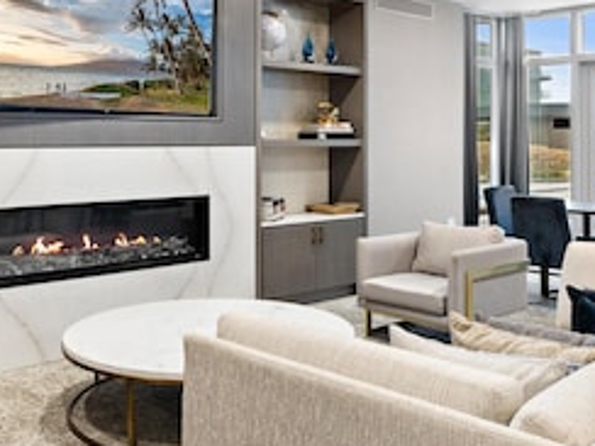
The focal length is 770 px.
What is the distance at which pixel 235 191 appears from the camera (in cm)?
532

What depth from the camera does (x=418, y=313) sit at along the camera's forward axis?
463 cm

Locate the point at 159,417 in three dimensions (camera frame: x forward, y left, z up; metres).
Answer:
(3.58, 0.64, -0.88)

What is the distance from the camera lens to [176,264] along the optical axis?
16.6 ft

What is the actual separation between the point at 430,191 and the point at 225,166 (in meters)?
2.93

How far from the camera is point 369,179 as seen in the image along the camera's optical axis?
6.73m

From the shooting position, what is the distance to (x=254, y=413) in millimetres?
1901

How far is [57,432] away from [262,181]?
277 centimetres

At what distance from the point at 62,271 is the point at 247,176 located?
1510mm

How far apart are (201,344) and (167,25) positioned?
3.22 meters

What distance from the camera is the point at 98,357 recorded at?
10.2 feet

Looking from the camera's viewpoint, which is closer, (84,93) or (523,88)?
(84,93)

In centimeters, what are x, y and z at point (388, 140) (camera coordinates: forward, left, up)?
(706, -83, 78)

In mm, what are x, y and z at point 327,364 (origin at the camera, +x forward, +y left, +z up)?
(1839, -67, -322)

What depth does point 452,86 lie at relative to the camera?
773 centimetres

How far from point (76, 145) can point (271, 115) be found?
1.95 m

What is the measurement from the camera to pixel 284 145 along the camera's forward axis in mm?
5718

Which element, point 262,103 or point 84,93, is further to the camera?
point 262,103

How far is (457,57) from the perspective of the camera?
25.5ft

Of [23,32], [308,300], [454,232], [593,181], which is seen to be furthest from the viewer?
[593,181]

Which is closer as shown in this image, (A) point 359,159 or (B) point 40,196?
(B) point 40,196

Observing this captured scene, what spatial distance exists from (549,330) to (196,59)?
3.37 meters

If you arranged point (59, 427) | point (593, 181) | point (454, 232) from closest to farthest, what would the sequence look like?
point (59, 427) → point (454, 232) → point (593, 181)
